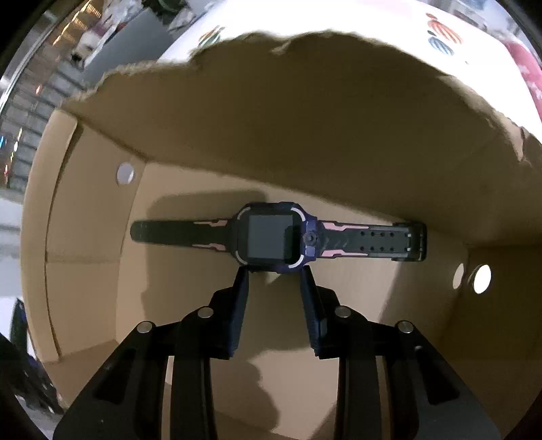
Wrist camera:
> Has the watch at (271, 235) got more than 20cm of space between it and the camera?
No.
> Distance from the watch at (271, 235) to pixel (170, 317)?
10.3cm.
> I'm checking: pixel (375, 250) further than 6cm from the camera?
Yes.
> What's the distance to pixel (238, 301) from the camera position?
8.6cm.
